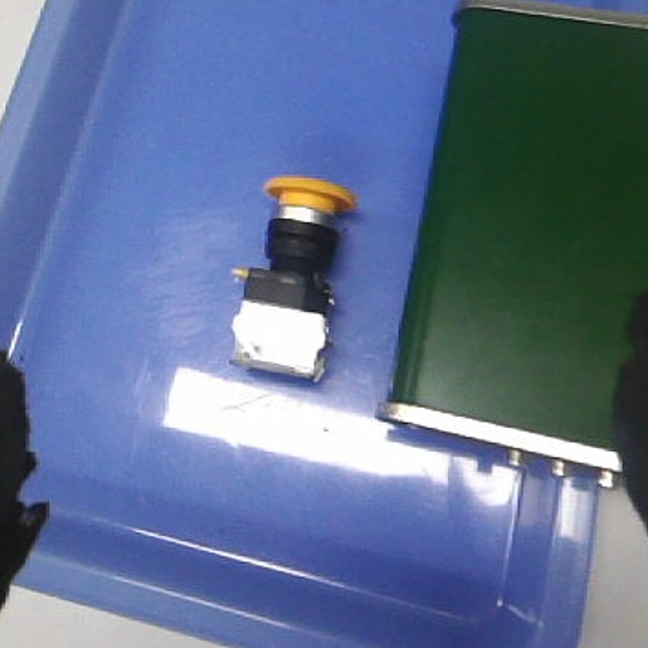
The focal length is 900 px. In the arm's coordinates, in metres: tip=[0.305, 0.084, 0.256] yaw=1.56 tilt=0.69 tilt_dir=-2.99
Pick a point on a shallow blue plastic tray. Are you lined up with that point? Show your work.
Shallow blue plastic tray: at (120, 67)
Going straight down, the gripper lands at: (377, 483)
Error right in the picture ≈ -0.120 m
Error up in the picture ≈ 0.181 m
Picture right, in the arm's axes = (cos(yaw), sin(yaw)) = (cos(1.56), sin(1.56)) = (0.011, 1.000)
Picture up, in the arm's axes = (-sin(yaw), cos(yaw)) = (-1.000, 0.011)
Move = error right × picture right + error up × picture up = -0.120 × (0.011, 1.000) + 0.181 × (-1.000, 0.011) = (-0.182, -0.118) m
Target = tip + move = (0.305, 0.084) + (-0.182, -0.118) = (0.123, -0.034) m
Distance to move = √((-0.182)² + (-0.118)²) = 0.217 m
Lined up (within 0.02 m)? 0.217 ≥ 0.02, so no
